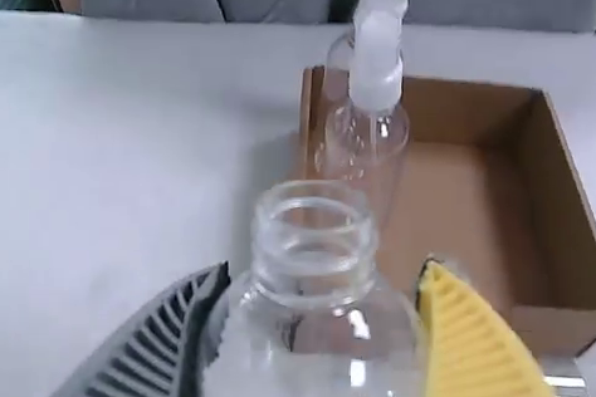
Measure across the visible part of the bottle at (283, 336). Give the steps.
Physical size: about 4.2 cm
Edge pixels: (204, 333), (425, 344)
Apparent size = sqrt((425 - 204)^2 + (344 - 333)^2) = 221 px
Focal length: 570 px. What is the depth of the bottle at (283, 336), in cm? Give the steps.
Depth = focal length * physical size / apparent size = 570 * 4.2 / 221 = 10.8 cm
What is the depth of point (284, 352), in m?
0.101
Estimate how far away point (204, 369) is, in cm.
10.2
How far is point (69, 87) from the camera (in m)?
0.419
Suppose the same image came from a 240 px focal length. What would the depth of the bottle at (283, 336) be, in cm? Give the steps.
Depth = focal length * physical size / apparent size = 240 * 4.2 / 221 = 4.6 cm
